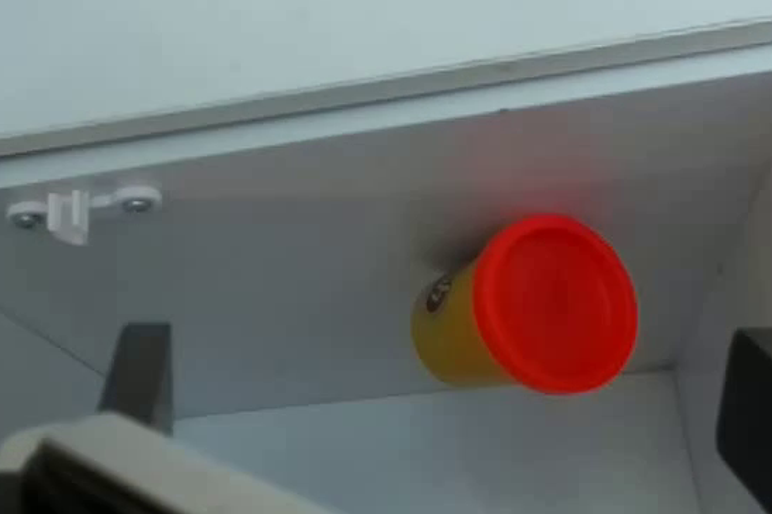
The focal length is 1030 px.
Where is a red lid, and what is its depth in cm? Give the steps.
Pixel: (550, 278)
Edges: (555, 216), (555, 392)
Span in the image = 392 − 216 = 176 px
Actual span ≈ 5.0 cm
Distance = focal length × actual span / span in the image = 1030 × 5.0 / 176 = 29.3 cm
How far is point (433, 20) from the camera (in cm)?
23.9
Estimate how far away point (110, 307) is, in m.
0.357
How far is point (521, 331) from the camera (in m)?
0.291
